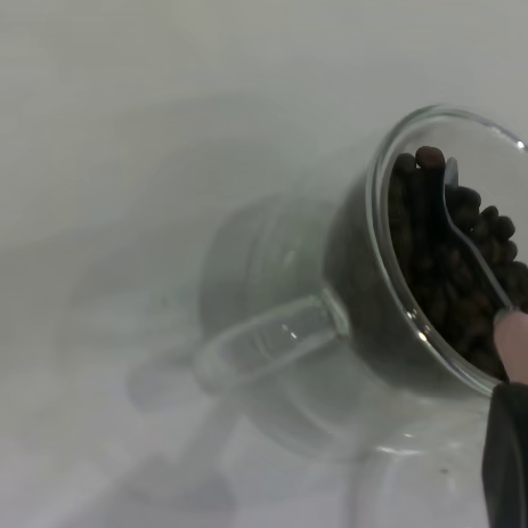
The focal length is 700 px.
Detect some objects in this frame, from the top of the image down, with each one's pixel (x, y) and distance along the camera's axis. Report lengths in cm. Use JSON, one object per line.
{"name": "dark coffee bean", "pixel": [428, 157], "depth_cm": 20.7}
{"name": "dark coffee bean", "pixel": [405, 164], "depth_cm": 20.0}
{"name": "dark coffee bean", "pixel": [468, 197], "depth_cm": 20.9}
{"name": "dark coffee bean", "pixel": [490, 213], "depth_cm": 21.5}
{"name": "dark coffee bean", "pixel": [464, 218], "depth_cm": 20.6}
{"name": "dark coffee bean", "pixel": [503, 228], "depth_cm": 21.3}
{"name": "dark coffee bean", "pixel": [480, 233], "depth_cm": 20.6}
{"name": "dark coffee bean", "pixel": [510, 250], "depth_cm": 20.9}
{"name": "dark coffee bean", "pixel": [496, 251], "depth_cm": 20.6}
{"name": "dark coffee bean", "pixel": [423, 265], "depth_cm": 18.6}
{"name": "dark coffee bean", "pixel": [462, 277], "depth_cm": 19.1}
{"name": "dark coffee bean", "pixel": [508, 277], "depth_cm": 20.2}
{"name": "dark coffee bean", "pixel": [481, 300], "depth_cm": 19.1}
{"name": "dark coffee bean", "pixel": [437, 313], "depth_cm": 18.0}
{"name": "dark coffee bean", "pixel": [485, 362], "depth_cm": 17.9}

